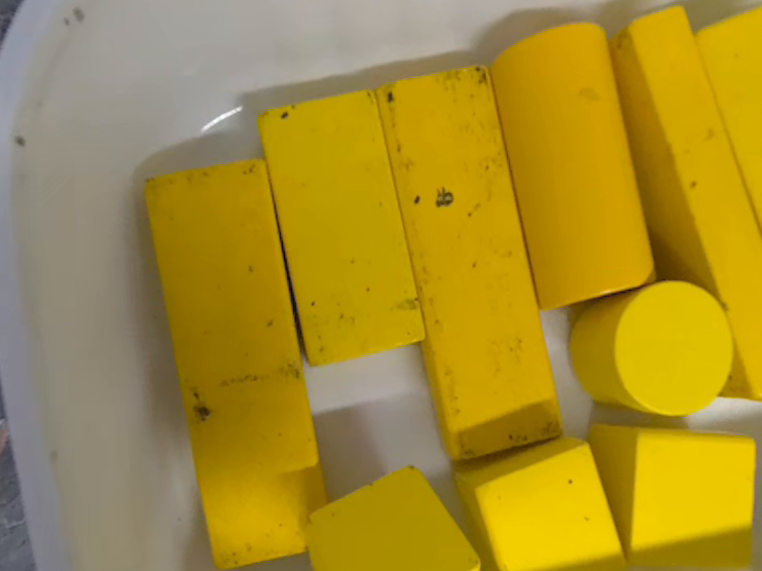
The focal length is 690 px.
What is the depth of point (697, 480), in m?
0.162
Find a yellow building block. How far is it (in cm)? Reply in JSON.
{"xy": [354, 287], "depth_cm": 16.9}
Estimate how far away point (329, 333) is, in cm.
16.8
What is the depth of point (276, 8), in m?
0.151
